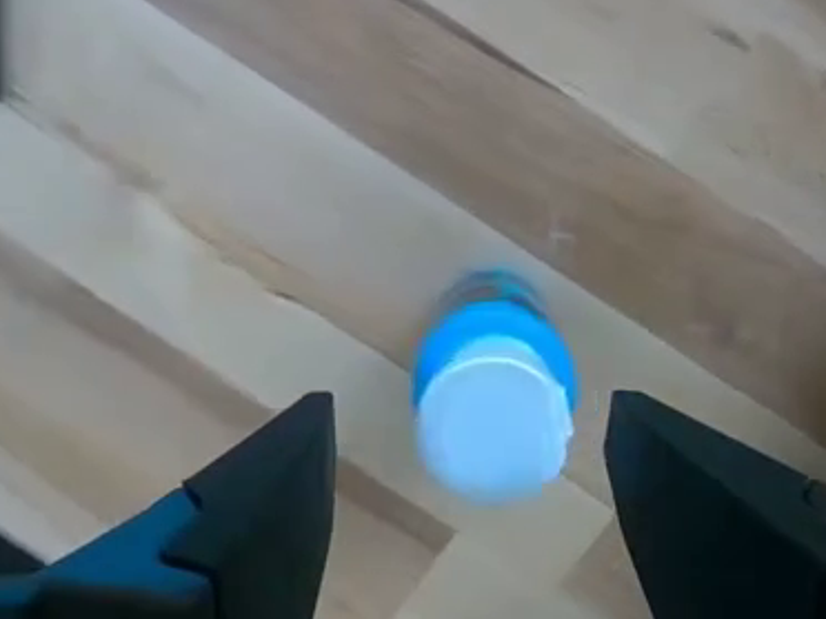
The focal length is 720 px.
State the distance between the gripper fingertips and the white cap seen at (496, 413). approx. 14 mm
